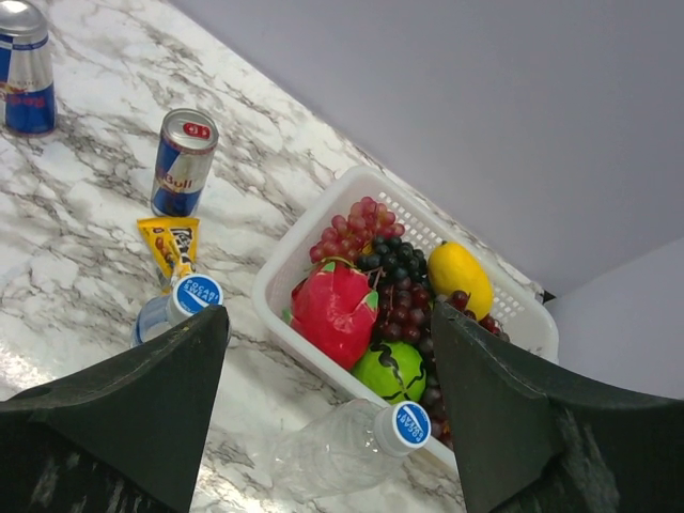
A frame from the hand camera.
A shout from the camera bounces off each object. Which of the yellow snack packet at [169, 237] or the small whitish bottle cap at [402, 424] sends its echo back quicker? the small whitish bottle cap
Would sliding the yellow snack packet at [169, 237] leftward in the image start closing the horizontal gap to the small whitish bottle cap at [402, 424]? no
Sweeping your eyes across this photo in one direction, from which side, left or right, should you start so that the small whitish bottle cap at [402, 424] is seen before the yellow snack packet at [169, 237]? right
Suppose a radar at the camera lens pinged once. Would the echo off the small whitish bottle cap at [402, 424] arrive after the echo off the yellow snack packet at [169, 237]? no
